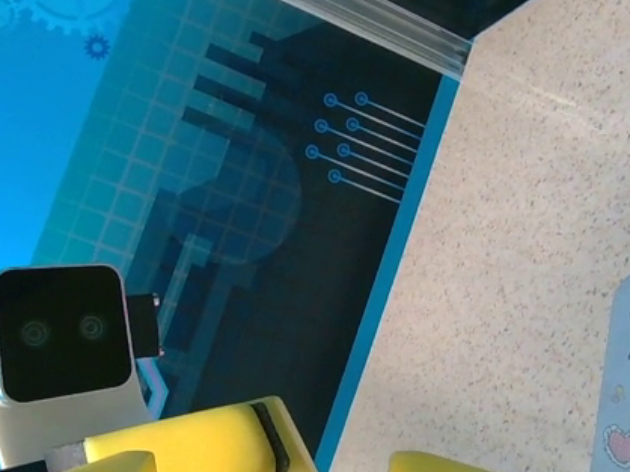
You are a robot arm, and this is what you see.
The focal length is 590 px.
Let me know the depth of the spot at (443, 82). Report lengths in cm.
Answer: 82.7
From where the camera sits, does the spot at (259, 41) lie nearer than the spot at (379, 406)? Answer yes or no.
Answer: no
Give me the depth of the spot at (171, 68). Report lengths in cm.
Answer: 73.1
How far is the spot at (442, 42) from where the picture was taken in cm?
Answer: 80.2
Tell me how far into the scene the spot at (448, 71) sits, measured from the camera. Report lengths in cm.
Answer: 81.6
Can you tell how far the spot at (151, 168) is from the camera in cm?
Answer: 71.8
